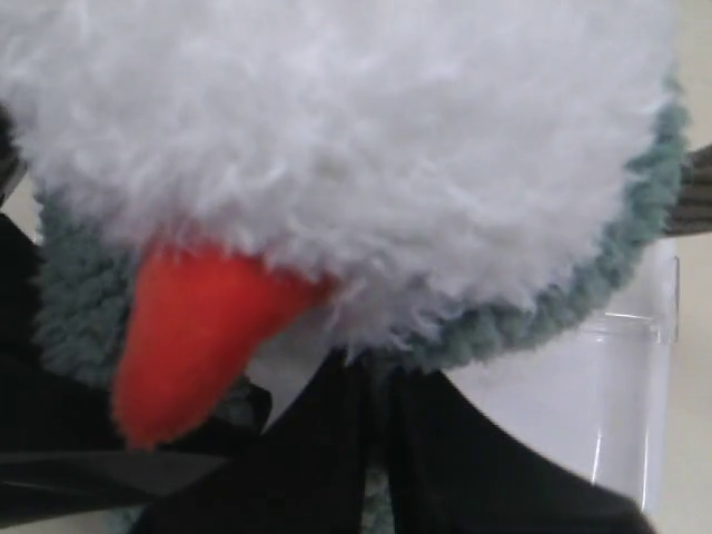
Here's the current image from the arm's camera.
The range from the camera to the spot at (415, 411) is 8.2 cm.
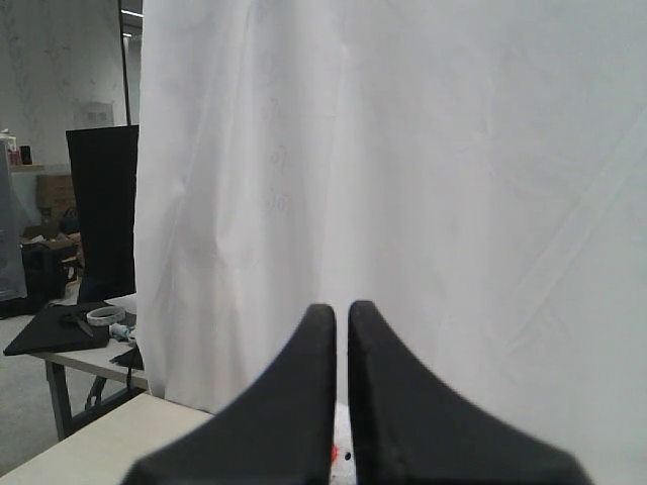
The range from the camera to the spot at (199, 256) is 84.0 cm.
